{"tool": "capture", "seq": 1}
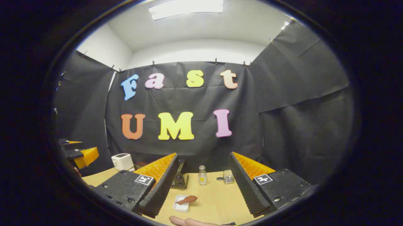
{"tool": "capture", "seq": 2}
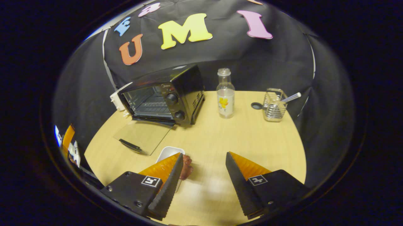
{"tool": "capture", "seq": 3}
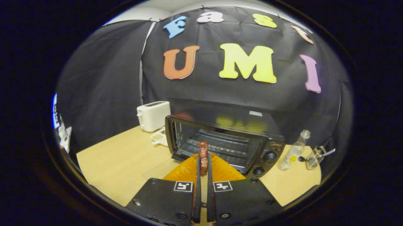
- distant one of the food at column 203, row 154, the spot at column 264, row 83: the spot at column 264, row 83
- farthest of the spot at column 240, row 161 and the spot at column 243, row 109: the spot at column 243, row 109
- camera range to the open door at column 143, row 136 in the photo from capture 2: 14.1 inches
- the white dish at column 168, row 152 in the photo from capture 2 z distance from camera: 9.8 inches
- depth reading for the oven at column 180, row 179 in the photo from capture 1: 18.9 inches
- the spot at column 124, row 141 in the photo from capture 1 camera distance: 32.8 inches
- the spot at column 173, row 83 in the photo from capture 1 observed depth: 41.2 inches
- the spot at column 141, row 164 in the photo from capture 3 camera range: 11.4 inches
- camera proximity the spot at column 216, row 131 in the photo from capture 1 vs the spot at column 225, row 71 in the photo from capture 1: the spot at column 216, row 131 in the photo from capture 1
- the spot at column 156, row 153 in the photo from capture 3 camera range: 14.8 inches
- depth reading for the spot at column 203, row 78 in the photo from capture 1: 42.4 inches
